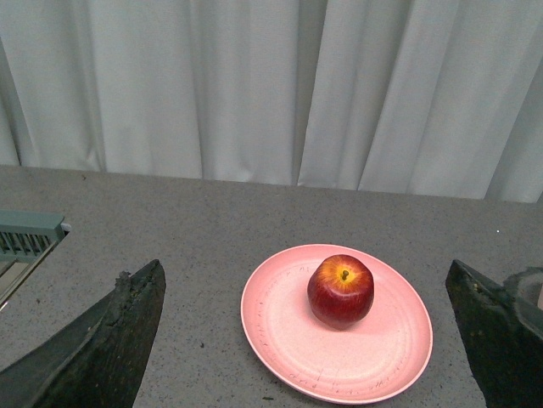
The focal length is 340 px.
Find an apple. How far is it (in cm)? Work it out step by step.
Location: (341, 290)
Endpoints: (320, 319), (362, 264)
Apparent size = sqrt((362 - 320)^2 + (319 - 264)^2) = 69 px
Physical size: about 8.2 cm
Depth = focal length * physical size / apparent size = 340 * 8.2 / 69 = 40.4 cm
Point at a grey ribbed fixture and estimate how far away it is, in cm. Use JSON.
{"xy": [30, 234], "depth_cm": 57.2}
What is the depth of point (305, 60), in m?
0.590
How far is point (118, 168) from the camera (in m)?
0.733
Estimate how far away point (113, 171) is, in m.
0.738
